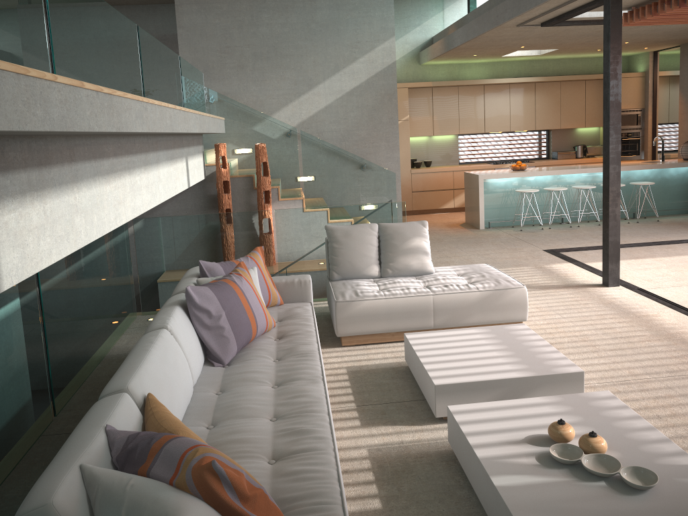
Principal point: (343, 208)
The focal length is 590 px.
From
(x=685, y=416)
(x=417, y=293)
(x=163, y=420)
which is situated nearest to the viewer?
(x=163, y=420)

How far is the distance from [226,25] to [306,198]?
10.00 ft

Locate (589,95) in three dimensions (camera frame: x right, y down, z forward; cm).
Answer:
(496, -227, 1199)

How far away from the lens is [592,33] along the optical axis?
8.70 m

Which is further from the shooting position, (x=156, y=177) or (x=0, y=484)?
(x=156, y=177)

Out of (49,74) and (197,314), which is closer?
(49,74)

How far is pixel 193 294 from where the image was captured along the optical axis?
3502mm

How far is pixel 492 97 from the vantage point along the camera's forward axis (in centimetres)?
1180

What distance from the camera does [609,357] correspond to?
14.1ft

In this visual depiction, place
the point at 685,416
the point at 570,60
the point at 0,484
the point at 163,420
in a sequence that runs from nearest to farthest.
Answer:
the point at 163,420 → the point at 0,484 → the point at 685,416 → the point at 570,60

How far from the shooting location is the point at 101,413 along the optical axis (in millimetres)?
2146

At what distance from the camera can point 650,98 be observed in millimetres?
11759

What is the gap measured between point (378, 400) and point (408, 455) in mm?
670

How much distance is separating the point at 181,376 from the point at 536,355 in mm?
2194

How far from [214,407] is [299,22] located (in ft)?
23.6

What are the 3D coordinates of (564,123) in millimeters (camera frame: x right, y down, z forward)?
(4451, -1703, 12011)

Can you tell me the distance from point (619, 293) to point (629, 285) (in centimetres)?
33

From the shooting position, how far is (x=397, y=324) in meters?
4.74

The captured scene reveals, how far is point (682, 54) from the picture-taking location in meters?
10.7

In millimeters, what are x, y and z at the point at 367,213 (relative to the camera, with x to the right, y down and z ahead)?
(235, 59, 6022)

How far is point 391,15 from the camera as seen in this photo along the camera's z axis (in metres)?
9.19

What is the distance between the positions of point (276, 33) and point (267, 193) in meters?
2.75

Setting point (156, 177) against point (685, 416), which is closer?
point (685, 416)
